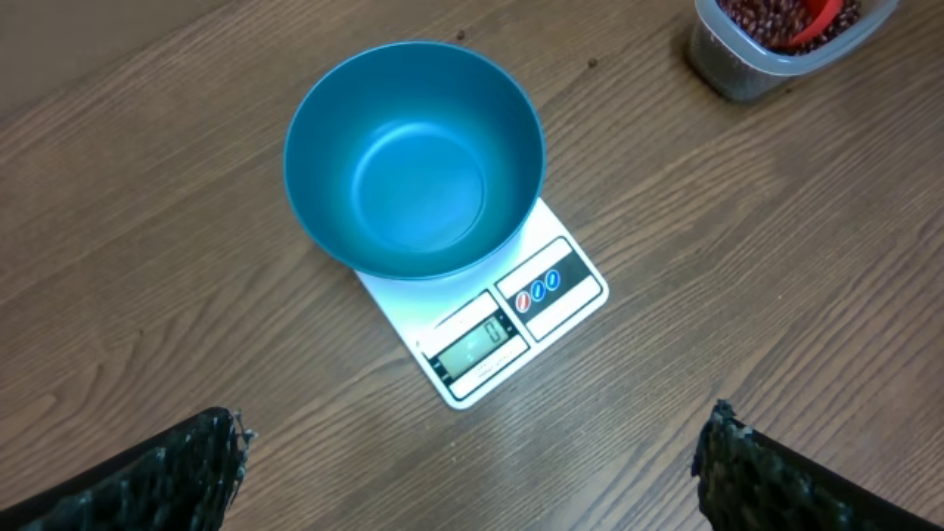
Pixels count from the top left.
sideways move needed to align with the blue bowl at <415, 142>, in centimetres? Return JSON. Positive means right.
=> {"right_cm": -4.6}
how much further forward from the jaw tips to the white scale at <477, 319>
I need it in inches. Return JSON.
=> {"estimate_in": 9.3}
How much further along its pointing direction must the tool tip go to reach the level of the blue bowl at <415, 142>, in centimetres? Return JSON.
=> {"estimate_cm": 30.8}
